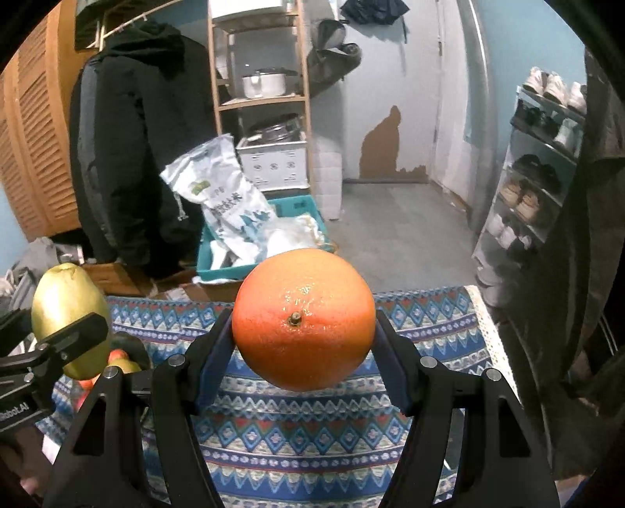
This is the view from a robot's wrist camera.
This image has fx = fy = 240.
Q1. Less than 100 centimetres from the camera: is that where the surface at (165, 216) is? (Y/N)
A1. Y

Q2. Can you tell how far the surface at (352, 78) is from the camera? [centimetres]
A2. around 117.6 centimetres

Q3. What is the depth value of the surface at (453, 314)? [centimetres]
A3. around 39.1 centimetres

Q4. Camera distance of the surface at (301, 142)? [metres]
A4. around 0.681 metres

